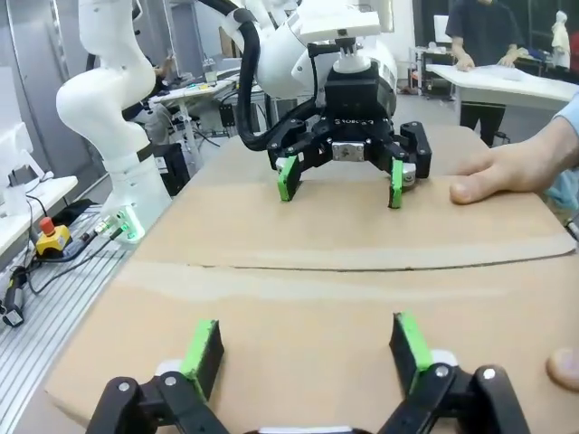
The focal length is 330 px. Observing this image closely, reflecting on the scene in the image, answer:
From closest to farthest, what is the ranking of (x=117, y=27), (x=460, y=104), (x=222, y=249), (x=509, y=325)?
(x=509, y=325) < (x=222, y=249) < (x=117, y=27) < (x=460, y=104)

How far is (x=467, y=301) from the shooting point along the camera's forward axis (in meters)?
0.147

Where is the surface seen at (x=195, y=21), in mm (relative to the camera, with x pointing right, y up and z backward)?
(-1615, 3502, -4655)

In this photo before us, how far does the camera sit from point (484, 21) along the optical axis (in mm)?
1305

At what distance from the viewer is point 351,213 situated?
0.816 ft

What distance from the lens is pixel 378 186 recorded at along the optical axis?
0.921 ft

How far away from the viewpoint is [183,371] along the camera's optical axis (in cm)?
10.3

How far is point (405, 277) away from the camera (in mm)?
186

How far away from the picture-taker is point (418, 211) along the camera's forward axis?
0.241m

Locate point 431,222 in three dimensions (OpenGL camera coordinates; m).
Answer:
(0.105, 0.002, -0.227)

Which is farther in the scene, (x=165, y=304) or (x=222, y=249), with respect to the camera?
(x=222, y=249)

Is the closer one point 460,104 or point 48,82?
point 460,104

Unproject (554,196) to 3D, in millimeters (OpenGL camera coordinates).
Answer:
(1556, 173, -1473)

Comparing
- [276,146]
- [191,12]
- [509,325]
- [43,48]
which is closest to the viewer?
[509,325]

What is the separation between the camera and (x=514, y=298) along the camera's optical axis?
0.141m

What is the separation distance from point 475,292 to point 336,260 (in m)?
0.088

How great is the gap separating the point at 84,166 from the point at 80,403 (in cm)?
360.0

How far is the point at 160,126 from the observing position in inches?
92.18

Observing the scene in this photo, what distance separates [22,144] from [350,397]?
1208 mm

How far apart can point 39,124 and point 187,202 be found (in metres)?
3.065

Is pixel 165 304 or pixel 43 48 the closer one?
pixel 165 304

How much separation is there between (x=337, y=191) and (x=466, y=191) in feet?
0.362

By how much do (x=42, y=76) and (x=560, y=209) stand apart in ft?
13.635
